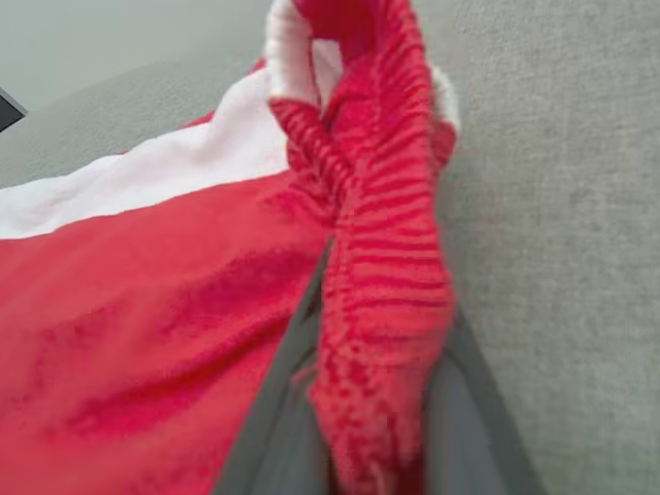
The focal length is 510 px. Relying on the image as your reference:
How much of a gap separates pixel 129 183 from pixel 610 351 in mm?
183

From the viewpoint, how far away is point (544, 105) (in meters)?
0.136

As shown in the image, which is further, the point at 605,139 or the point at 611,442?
the point at 605,139

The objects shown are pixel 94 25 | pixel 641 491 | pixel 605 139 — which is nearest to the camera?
pixel 641 491

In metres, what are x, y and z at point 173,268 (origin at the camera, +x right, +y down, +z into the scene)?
(-0.046, 0.006, 0.156)

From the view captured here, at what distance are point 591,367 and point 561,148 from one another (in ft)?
0.195

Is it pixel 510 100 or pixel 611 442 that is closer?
pixel 611 442

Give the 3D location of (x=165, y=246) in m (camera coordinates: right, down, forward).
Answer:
(-0.051, -0.001, 0.165)

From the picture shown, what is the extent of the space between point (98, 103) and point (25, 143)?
85 mm

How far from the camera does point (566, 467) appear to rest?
0.270ft

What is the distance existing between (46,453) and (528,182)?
141mm

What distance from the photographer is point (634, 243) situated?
0.098 meters

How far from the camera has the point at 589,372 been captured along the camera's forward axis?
0.089m

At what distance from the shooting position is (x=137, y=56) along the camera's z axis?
783mm

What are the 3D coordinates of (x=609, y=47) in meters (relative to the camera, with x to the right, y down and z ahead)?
(0.081, -0.058, 0.136)

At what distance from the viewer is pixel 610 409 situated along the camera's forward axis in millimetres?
83

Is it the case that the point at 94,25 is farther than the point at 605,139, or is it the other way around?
the point at 94,25

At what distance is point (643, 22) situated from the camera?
13.5cm

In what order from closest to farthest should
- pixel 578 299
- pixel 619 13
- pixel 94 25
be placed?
1. pixel 578 299
2. pixel 619 13
3. pixel 94 25

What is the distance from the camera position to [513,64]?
0.507 feet

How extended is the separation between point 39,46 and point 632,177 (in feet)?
3.106

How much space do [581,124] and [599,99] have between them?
1.0 centimetres

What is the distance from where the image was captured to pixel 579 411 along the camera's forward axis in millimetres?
86
